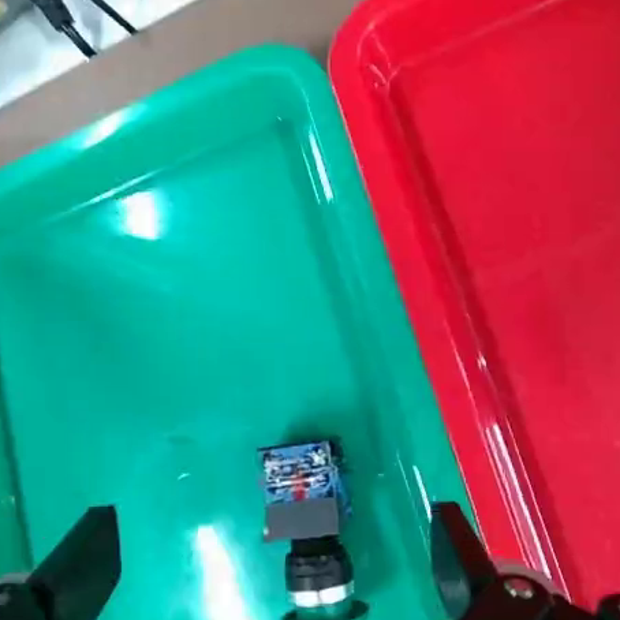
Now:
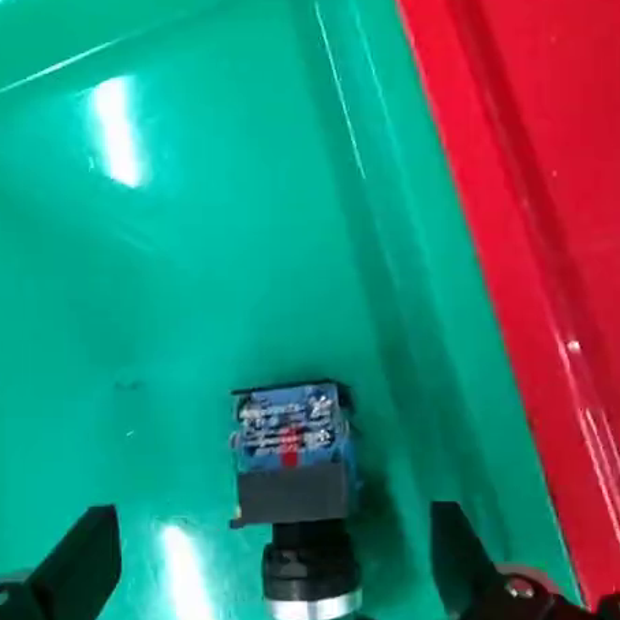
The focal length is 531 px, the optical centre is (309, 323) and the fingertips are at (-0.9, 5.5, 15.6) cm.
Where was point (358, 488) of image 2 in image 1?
[348, 511]
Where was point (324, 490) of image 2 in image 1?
[324, 516]
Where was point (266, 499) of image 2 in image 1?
[285, 523]
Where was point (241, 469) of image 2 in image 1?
[267, 502]
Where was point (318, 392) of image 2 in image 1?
[316, 448]
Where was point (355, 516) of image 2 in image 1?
[347, 532]
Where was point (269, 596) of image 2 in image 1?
[290, 589]
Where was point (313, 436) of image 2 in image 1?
[314, 478]
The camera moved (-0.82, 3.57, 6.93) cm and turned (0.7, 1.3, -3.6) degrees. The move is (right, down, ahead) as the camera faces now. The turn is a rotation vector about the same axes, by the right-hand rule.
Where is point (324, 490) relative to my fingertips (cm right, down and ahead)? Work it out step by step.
Same point in image 1: (324, 516)
Lens distortion: small
Corrected for the turn = (324, 516) rotated by (-0.7, -1.3, 3.6) degrees = (300, 524)
Shift in y = 524 − 490 = 34 px
Pixels from centre = 524 − 323 = 201 px
Depth = (focal length × move down − pixels from centre × move ahead) / shift = (531 × 3.57 − 201 × 6.93) / 34 = (1895.67 − 1392.93) / 34 = 502.74 / 34 = 14.8 cm
Right of the camera = (x − centre x) × depth / focal length = (324 − 309) × 14.8 / 531 = 0.4 cm
Down from the camera = (y − centre y) × depth / focal length = (490 − 323) × 14.8 / 531 = 4.7 cm
Offset = (right, down, depth) − fingertips = (0.4, 4.7, 14.8) − (-0.9, 5.5, 15.6) = (1.3, -0.8, -0.8) cm
Between the fingers? yes
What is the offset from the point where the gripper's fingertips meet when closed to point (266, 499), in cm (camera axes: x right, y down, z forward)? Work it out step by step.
Same point in image 1: (285, 523)
Lens distortion: small, but the shift is too small to rely on once the turn is undone
Depth ≈ 15.4 cm
Right of the camera = (x − centre x) × depth / focal length = (266 − 309) × 15.4 / 531 = -1.2 cm
Down from the camera = (y − centre y) × depth / focal length = (499 − 323) × 15.4 / 531 = 5.1 cm
Offset = (right, down, depth) − fingertips = (-1.2, 5.1, 15.4) − (-0.9, 5.5, 15.6) = (-0.3, -0.4, -0.2) cm
Between the fingers? yes
